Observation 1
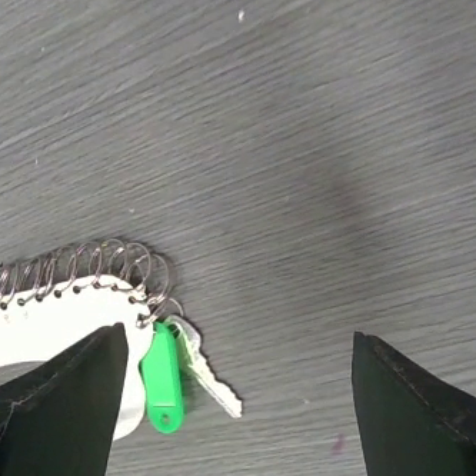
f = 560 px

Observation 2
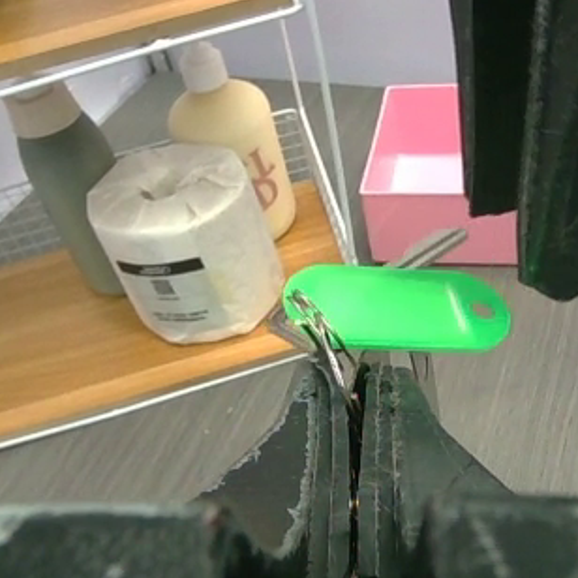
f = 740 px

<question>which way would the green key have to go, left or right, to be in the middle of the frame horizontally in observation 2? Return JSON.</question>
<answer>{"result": "left"}</answer>
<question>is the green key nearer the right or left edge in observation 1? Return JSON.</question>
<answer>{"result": "left"}</answer>
